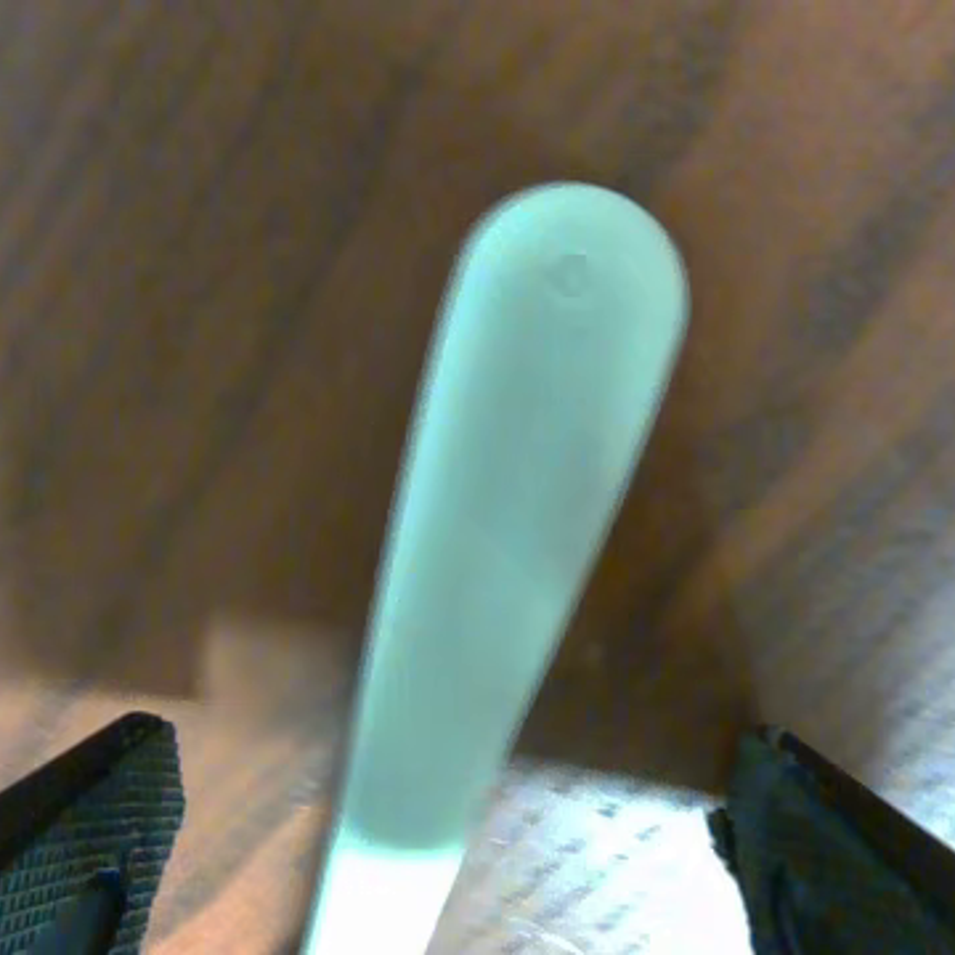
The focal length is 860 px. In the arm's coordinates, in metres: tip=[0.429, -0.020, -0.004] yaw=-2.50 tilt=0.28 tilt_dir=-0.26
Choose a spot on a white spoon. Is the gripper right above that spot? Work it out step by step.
White spoon: pixel (569, 290)
Going straight down, the gripper lands at: (462, 749)
Gap right in the picture ≈ 0.011 m
Gap up in the picture ≈ 0.054 m
Picture right, in the arm's axes = (cos(yaw), sin(yaw)) = (cos(-2.50), sin(-2.50)) = (-0.801, -0.598)
Picture up, in the arm's axes = (-sin(yaw), cos(yaw)) = (0.598, -0.801)
Move = gap right * picture right + gap up * picture up = 0.011 * (-0.801, -0.598) + 0.054 * (0.598, -0.801) = (0.023, -0.050) m
Goal = tip + move = (0.429, -0.020) + (0.023, -0.050) = (0.452, -0.070) m
Length of the move = sqrt(0.023^2 + (-0.050)^2) = 0.055 m
Lined up (within 0.02 m)? 0.055 >= 0.02, so no
